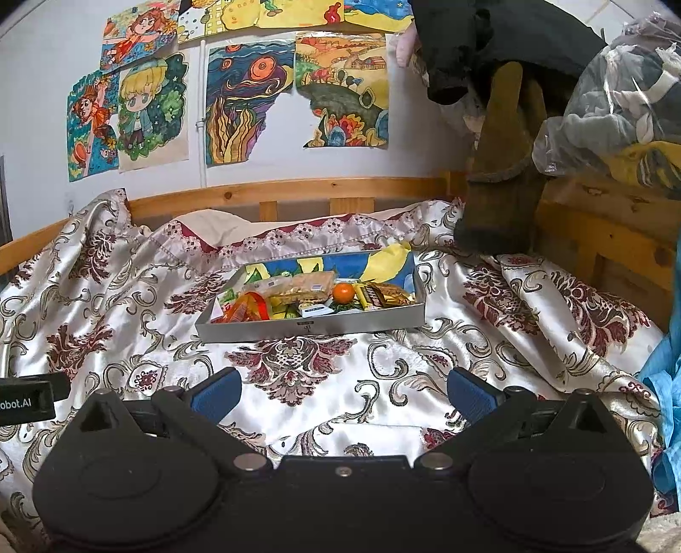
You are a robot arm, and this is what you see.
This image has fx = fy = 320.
**Question:** From where this photo was taken, how far away is the point at (327, 53)?
1: 38.2 cm 2: 71.5 cm 3: 10.9 cm 4: 20.4 cm
**Answer:** 2: 71.5 cm

**Question:** What's the distance to the point at (300, 375) from the camera position?
1: 38.5 cm 2: 24.9 cm
**Answer:** 1: 38.5 cm

**Question:** Is the point at (232, 343) nearer than 60 cm to the camera or not?
1: No 2: Yes
**Answer:** 2: Yes

